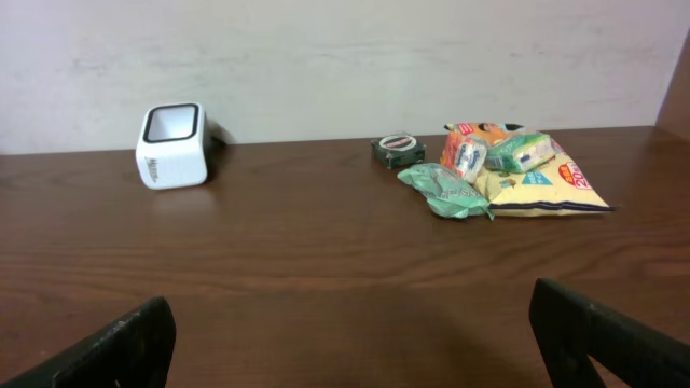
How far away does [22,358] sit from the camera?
10.72 inches

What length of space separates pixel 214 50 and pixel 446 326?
0.487 meters

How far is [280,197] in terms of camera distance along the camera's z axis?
45.9 centimetres

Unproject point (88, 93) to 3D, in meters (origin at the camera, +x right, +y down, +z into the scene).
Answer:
(-0.407, -0.160, 0.557)

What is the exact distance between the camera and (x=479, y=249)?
1.178 feet

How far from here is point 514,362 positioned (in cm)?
25.3

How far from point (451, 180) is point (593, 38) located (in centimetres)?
35.3

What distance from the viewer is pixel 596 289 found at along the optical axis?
306 millimetres

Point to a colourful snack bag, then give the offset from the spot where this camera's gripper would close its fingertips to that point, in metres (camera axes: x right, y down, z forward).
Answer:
(528,178), offset (0.205, -0.050, 0.287)

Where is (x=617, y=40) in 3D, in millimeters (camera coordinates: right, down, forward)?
(420, -232, 528)

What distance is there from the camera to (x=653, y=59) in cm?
54.3

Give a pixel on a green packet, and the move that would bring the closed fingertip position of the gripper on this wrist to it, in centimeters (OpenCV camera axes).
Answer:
(444, 190), offset (11.8, -3.7, 30.6)

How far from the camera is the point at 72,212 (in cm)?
44.7

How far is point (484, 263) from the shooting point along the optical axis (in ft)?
1.121

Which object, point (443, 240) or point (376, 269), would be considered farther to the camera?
point (443, 240)

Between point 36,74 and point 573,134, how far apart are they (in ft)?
2.900

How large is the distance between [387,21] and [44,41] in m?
0.511

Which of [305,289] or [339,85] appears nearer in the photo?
[305,289]

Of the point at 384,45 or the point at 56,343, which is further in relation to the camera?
the point at 384,45

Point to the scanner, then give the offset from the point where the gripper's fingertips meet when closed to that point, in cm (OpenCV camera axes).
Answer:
(173, 146), offset (-22.0, -9.6, 36.0)
